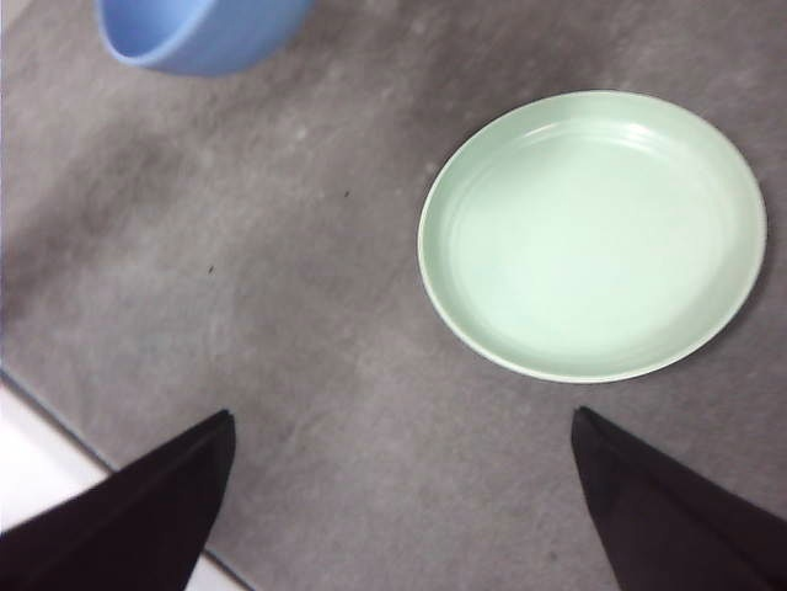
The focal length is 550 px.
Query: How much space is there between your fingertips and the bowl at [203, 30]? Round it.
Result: Distance from the claw tips to the bowl at [203, 30] is estimated at 0.22 meters.
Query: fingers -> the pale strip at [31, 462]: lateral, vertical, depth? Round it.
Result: To touch the pale strip at [31, 462], the robot must shift its gripper 0.27 meters to the left, 0.19 meters down and 0.23 meters forward.
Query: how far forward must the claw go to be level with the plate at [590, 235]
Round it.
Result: Along where the gripper points, the separation between its tips and the plate at [590, 235] is 0.24 meters.
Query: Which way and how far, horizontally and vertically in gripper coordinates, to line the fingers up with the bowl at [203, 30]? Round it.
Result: The in-plane displacement from the gripper axis to the bowl at [203, 30] amounts to 0.09 meters to the left and 0.09 meters up.
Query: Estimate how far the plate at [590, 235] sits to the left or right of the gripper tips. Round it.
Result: Lining my fingers up with the plate at [590, 235] takes a sideways move of 0.12 meters to the right.
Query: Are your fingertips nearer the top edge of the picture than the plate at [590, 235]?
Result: No.
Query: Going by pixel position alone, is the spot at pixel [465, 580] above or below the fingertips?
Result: In the image, the spot at pixel [465, 580] is below the fingertips.
